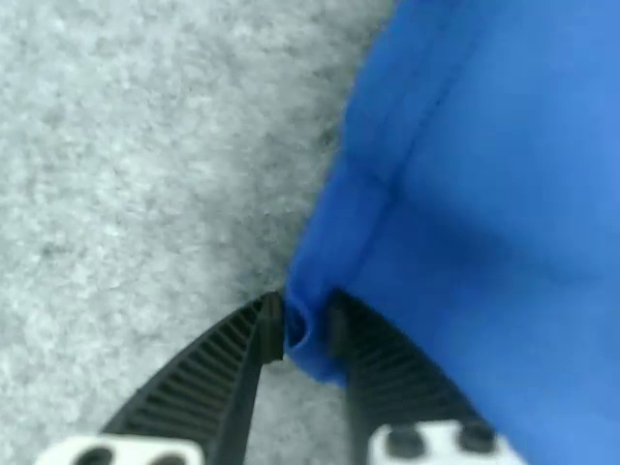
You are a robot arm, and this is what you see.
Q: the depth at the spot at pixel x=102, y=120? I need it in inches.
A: 4.5 in
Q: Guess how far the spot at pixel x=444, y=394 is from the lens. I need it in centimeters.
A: 8.6 cm
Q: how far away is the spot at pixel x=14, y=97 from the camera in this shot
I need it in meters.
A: 0.110 m
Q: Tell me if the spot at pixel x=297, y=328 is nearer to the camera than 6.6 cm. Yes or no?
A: no
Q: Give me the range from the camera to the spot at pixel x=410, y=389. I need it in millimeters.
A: 88 mm
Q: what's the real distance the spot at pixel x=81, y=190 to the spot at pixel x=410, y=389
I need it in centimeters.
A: 9.5 cm
